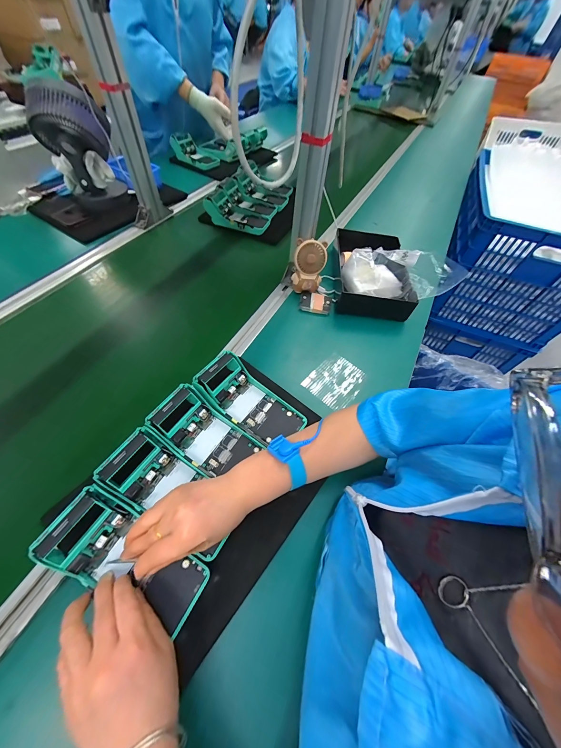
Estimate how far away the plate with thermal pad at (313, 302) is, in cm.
58.6
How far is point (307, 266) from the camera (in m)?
0.546
